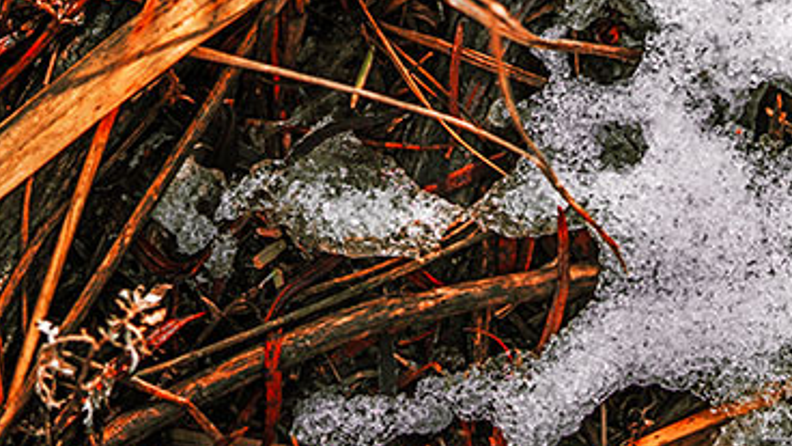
Based on this photo, what's the distance between the small ice fragment at 345,201 and point 171,216?
about 3.8 cm
What is the distance between the camera and point 29,343?
about 24.7 cm
Along the viewing direction, how far away is the small ice fragment at 345,201?
about 25.8 cm
